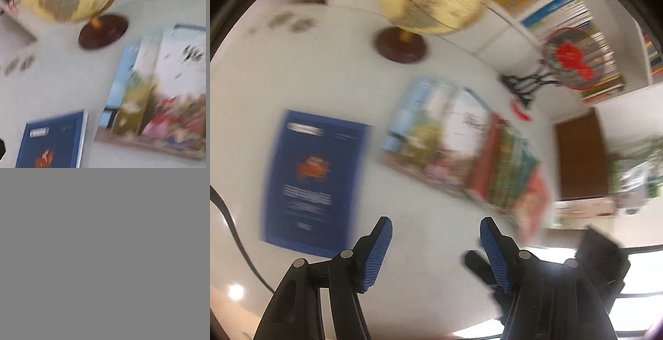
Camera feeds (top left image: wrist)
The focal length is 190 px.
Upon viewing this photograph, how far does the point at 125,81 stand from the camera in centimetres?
33.4

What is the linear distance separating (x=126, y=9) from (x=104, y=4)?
148 mm

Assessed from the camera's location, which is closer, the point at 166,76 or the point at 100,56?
the point at 166,76

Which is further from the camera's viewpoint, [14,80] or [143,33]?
[14,80]

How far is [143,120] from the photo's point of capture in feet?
0.834

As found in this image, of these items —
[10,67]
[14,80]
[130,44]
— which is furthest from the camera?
[10,67]

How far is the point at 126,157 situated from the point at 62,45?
405 mm

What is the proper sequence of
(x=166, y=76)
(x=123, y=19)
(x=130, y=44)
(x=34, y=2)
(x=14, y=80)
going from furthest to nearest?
(x=14, y=80), (x=123, y=19), (x=130, y=44), (x=34, y=2), (x=166, y=76)

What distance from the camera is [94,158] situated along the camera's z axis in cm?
27.8

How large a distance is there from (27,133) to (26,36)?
6.673 feet

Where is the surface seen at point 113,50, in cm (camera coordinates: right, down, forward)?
(2.5, -7.6, 42.2)

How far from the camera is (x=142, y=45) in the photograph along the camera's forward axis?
14.41 inches

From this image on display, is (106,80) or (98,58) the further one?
(98,58)

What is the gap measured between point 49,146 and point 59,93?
12.8 centimetres

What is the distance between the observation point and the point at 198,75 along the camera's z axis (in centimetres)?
26.0

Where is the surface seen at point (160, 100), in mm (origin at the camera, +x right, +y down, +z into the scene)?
(82, 20, 262)

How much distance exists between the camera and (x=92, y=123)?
325 millimetres

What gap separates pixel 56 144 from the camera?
0.327 m

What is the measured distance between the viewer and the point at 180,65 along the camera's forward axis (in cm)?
28.4

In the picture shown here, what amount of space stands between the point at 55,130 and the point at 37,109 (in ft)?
0.350

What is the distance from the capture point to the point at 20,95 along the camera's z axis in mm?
510

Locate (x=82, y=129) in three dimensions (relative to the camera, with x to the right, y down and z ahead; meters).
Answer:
(-0.036, 0.079, 0.322)

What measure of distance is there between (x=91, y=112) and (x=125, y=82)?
0.268ft
